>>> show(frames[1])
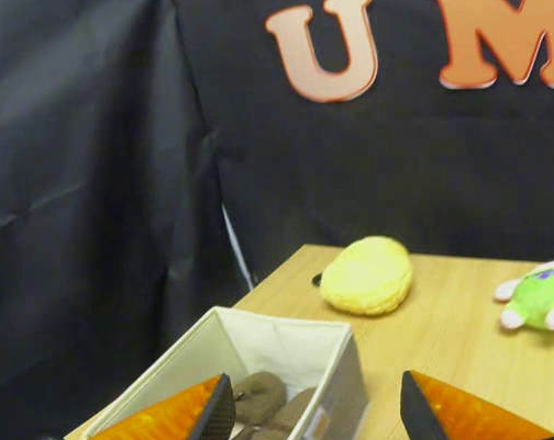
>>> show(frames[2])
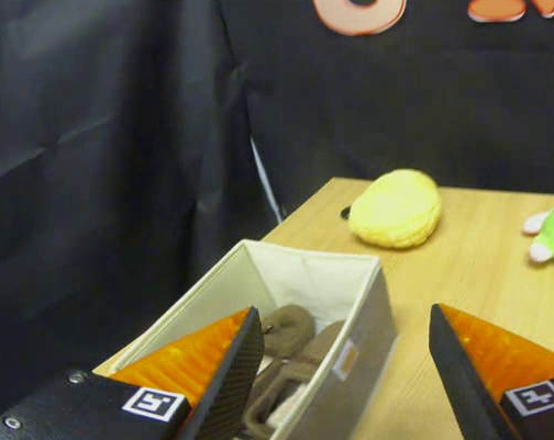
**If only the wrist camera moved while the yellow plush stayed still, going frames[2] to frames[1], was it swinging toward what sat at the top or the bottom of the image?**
the top

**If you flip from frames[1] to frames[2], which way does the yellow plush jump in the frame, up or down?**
up

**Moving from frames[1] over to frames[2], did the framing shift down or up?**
down

